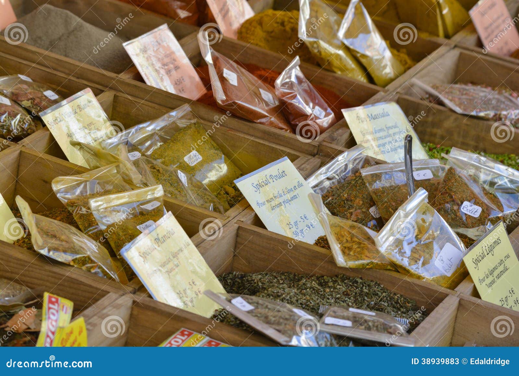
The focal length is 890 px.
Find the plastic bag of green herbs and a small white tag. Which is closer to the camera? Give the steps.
Plastic bag of green herbs: pixel (276, 319), depth ≈ 95.1 cm
Small white tag: pixel (448, 259), depth ≈ 114.4 cm
Depths: 95.1 < 114.4
Closer: plastic bag of green herbs
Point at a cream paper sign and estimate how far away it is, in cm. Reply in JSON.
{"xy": [173, 267], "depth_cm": 103.8}
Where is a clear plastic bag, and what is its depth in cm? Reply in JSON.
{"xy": [66, 244], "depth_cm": 104.8}
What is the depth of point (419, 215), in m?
1.16
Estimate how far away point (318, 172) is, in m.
1.30
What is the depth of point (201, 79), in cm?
159.2
